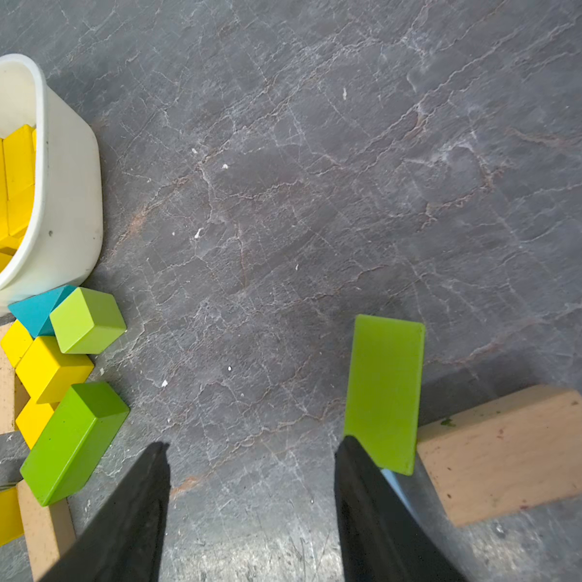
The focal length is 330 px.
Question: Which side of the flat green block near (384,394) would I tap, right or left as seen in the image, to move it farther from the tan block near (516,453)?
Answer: Right.

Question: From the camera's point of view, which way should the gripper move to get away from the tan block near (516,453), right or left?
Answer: Left.

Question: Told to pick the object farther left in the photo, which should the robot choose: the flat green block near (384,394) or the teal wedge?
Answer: The teal wedge.

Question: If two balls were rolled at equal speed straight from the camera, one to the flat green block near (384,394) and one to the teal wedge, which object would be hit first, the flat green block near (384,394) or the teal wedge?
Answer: The flat green block.

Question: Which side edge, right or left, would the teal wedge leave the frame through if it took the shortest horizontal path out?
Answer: Left.

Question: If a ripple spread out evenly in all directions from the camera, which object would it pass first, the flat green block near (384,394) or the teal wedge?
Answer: The flat green block.

